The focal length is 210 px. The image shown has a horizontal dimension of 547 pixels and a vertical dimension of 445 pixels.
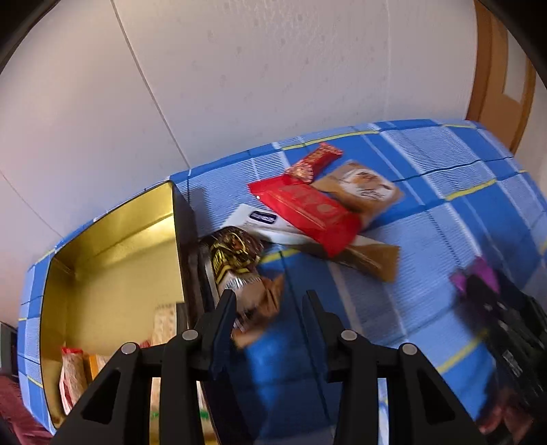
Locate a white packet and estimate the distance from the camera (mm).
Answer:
[259,219], 210 mm

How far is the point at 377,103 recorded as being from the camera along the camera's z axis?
300 millimetres

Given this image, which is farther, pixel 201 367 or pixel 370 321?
pixel 370 321

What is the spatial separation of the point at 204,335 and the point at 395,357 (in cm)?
7.9

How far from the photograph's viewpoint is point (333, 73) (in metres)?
0.25

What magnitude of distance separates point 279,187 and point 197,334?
0.17m

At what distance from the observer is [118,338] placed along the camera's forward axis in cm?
17.3

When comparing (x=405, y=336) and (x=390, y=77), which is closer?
(x=405, y=336)

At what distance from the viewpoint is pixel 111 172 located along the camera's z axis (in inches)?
10.98

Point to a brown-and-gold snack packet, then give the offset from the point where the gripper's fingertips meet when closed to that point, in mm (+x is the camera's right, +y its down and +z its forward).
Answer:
(239,263), offset (-23, -16, 34)

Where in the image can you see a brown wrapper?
(373, 258)

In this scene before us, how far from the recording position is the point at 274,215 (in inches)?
8.33

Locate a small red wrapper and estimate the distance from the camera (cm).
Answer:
[316,159], 23.6 cm

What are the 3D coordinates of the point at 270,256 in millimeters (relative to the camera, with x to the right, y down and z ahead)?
(1, 16, 197)

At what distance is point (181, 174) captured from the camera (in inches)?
11.46

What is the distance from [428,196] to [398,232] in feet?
0.26

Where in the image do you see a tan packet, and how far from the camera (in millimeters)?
(362,186), 192 millimeters

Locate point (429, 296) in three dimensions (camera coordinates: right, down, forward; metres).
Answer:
(0.143, 0.051, 0.144)

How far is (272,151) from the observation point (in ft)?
0.92

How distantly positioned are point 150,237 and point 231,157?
0.523 ft

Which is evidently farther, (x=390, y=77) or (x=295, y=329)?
(x=390, y=77)

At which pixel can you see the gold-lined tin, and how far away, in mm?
(112, 239), 240 mm

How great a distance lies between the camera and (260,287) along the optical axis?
0.483 feet
